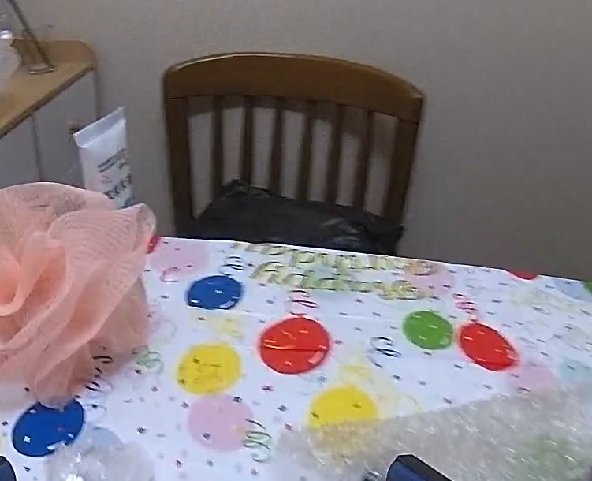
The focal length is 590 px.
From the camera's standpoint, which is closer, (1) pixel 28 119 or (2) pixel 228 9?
(1) pixel 28 119

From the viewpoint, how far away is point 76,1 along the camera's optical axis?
969 millimetres

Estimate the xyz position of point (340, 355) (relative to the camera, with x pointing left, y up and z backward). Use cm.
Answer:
(-2.8, -6.9, -35.7)

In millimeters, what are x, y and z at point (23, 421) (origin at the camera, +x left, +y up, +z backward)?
(148, -97, -287)

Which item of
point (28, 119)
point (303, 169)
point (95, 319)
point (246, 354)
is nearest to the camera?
point (95, 319)

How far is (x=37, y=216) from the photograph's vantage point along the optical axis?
0.998 feet

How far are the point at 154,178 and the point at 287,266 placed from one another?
0.76 meters

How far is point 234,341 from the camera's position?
0.36m

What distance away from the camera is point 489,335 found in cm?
38.6

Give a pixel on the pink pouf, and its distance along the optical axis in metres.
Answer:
[42,288], 0.284 metres

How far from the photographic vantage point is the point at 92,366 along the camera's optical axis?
0.32 metres

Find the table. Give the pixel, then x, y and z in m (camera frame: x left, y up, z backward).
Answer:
[563,332], at (-0.197, -0.060, -0.397)

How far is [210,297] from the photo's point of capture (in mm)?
403

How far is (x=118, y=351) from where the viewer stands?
0.33 meters

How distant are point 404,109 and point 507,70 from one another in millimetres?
256

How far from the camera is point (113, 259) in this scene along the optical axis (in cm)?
29.7

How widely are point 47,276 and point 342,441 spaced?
177 mm

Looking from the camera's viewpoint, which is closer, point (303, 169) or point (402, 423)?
point (402, 423)

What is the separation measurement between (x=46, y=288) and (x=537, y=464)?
0.28 metres
